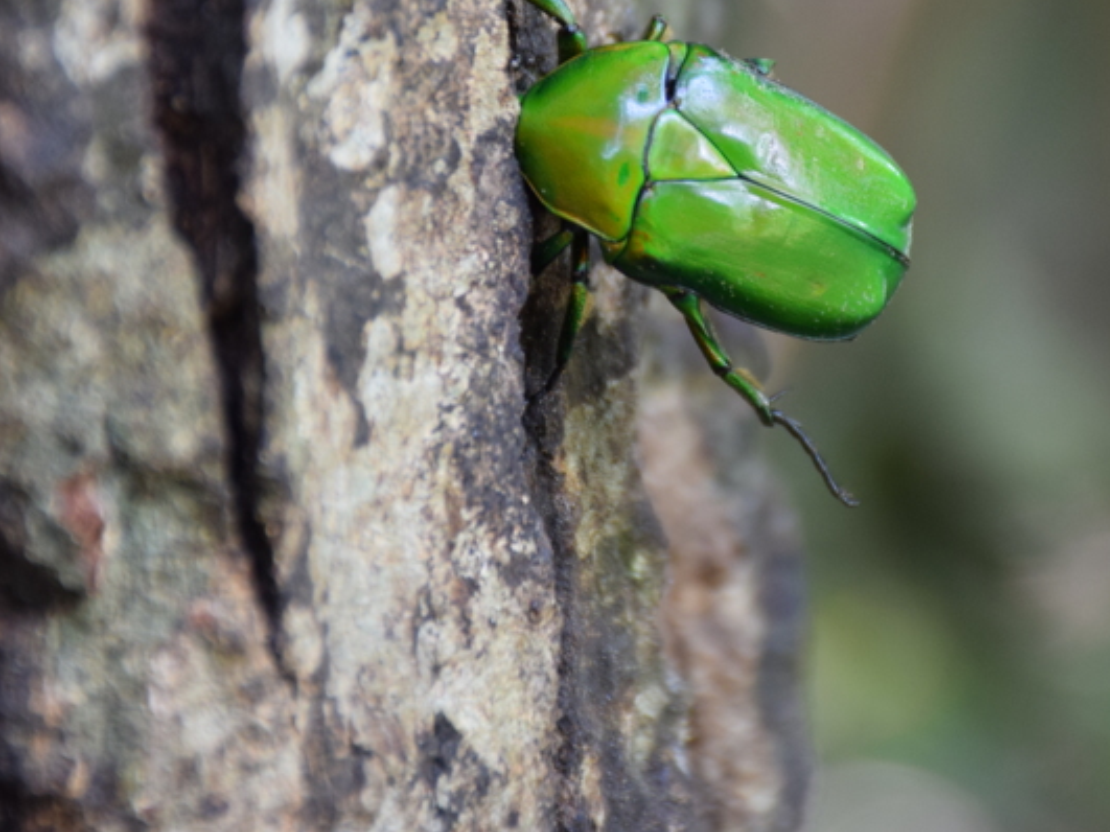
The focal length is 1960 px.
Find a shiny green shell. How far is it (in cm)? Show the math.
Pixel: (720, 187)
Edge pixels: (527, 93), (904, 272)
Apparent span = √((904 − 527)² + (272 − 93)²) = 417 px
Real span ≈ 2.3 cm
Distance from the camera = focal length × real span ÷ apparent span = 1960 × 2.3 ÷ 417 = 10.8 cm
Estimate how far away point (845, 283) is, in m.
0.11
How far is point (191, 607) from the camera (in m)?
0.09
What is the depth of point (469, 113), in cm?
9.9
